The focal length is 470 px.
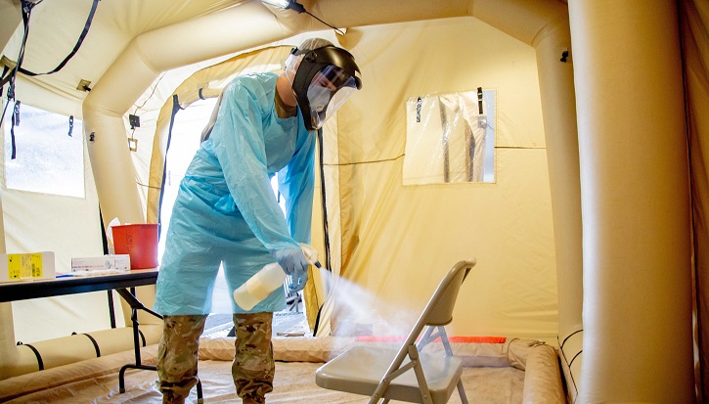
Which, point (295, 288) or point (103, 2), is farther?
point (103, 2)

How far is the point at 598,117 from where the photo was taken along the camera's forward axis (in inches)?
52.5

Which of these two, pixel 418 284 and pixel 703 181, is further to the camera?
pixel 418 284

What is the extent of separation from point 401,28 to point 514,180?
1366mm

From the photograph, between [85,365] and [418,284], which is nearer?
[85,365]

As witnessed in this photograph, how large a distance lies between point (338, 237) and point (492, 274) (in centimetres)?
110

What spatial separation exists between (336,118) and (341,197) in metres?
0.59

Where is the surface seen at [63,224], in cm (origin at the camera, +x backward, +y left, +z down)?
(-346, 215, 17)

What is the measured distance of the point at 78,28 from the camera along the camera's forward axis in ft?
10.5

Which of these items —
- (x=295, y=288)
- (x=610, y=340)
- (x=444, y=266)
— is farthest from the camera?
(x=444, y=266)

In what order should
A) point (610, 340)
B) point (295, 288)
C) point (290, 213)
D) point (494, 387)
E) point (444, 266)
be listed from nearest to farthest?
point (610, 340) → point (295, 288) → point (290, 213) → point (494, 387) → point (444, 266)

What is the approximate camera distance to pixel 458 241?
10.4 ft

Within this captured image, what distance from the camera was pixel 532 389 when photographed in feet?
5.65

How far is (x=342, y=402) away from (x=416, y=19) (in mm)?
2191

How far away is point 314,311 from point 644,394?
2634mm

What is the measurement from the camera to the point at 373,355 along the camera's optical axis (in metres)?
1.75

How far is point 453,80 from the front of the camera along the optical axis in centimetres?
328

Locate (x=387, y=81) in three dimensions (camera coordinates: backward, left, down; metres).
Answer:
(-3.43, -0.24, -0.88)

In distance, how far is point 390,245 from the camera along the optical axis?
3318mm

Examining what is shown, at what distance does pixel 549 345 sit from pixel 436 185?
4.02 ft

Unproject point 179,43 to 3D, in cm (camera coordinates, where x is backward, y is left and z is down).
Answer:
(-322, 120, -109)

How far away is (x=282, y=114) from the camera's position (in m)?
1.58

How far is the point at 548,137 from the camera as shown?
253 cm
